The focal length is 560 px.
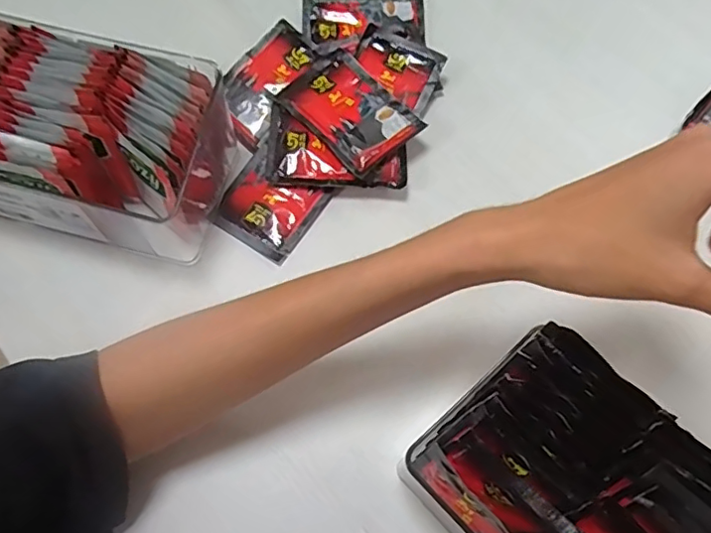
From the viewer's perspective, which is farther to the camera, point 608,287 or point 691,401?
point 691,401

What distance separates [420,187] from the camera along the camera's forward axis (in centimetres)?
43.4

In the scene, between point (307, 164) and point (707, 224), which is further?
point (307, 164)

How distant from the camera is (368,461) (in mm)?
347

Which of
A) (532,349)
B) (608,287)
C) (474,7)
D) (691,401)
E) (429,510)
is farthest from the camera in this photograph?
(474,7)

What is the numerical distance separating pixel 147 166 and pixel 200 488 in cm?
20.1

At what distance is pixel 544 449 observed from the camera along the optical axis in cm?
26.9

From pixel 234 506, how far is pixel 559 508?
0.190m

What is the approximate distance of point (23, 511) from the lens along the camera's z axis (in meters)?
0.250

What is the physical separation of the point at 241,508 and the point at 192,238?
189 millimetres

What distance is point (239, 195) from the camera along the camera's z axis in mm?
417

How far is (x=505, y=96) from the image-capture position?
1.601 ft

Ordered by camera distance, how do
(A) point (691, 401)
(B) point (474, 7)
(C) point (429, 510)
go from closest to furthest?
(C) point (429, 510) → (A) point (691, 401) → (B) point (474, 7)

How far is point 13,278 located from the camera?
1.403 feet

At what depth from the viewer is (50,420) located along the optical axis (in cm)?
25.3

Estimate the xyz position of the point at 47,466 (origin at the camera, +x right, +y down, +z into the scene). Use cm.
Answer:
(-14.8, 9.6, 25.3)

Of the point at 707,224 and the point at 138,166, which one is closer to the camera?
the point at 707,224

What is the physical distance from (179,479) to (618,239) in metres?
0.277

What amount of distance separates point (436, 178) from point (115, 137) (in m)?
0.229

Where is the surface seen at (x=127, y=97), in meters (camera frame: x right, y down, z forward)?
(-0.141, -0.102, 0.356)

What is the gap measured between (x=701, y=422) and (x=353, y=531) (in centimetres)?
25.2

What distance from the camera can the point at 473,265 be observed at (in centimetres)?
25.0

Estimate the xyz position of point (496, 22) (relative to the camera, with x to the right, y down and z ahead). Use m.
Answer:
(0.124, -0.213, 0.529)
